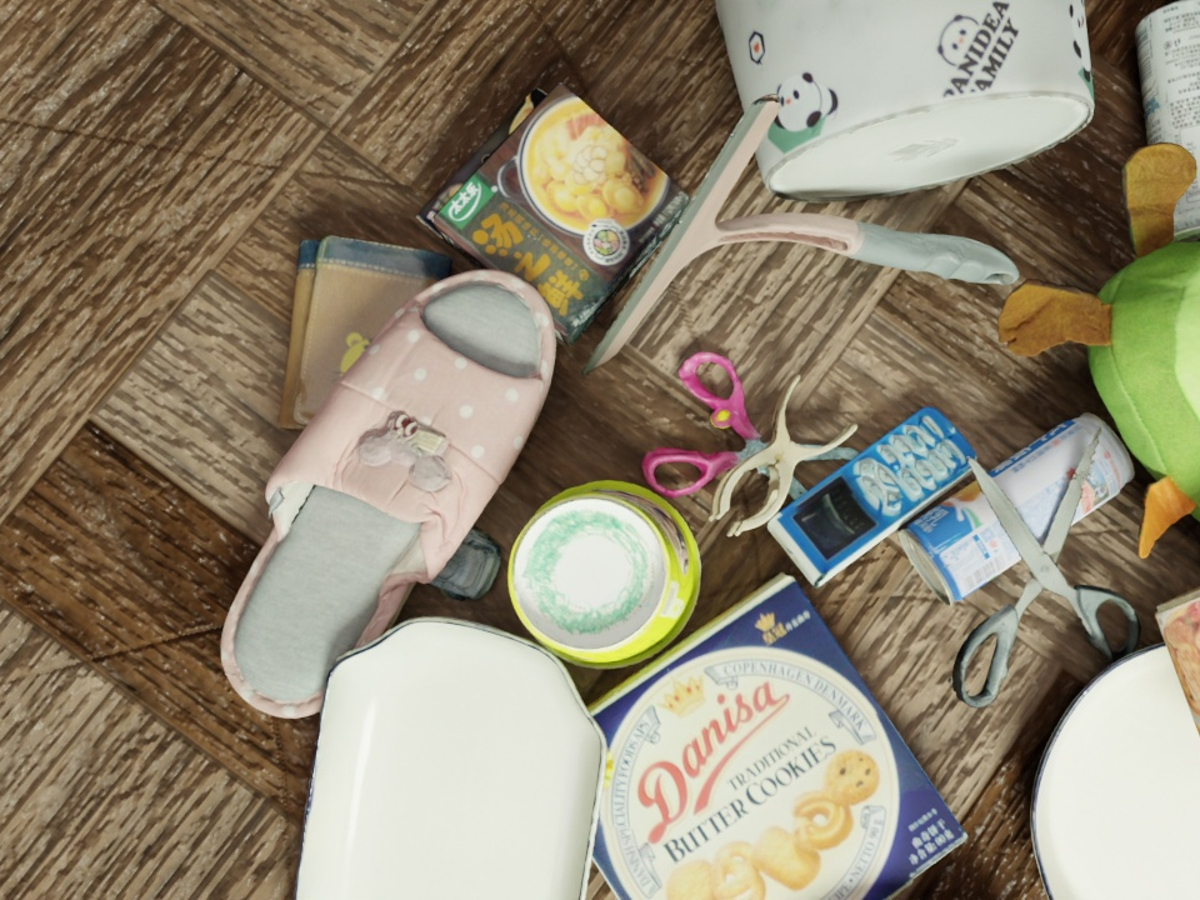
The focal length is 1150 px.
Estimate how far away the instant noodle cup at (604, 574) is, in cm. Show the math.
Endpoints: (507, 574), (700, 574)
True span ≈ 10.5 cm
Apparent span = 700 − 507 = 193 px
Depth = focal length × true span / apparent span = 1150 × 10.5 / 193 = 62.6 cm
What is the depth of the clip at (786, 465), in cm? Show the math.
Endpoints: (709, 521), (857, 426)
True span ≈ 10.2 cm
Apparent span = √((857 − 709)² + (521 − 426)²) = 176 px
Depth = focal length × true span / apparent span = 1150 × 10.2 / 176 = 66.6 cm
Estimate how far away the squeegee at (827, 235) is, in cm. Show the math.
Endpoints: (584, 367), (1018, 279)
True span ≈ 25.3 cm
Apparent span = √((1018 − 584)² + (367 − 279)²) = 443 px
Depth = focal length × true span / apparent span = 1150 × 25.3 / 443 = 65.7 cm
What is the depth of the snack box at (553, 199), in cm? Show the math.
Endpoints: (482, 145), (631, 275)
True span ≈ 11.8 cm
Apparent span = √((631 − 482)² + (275 − 145)²) = 198 px
Depth = focal length × true span / apparent span = 1150 × 11.8 / 198 = 68.5 cm
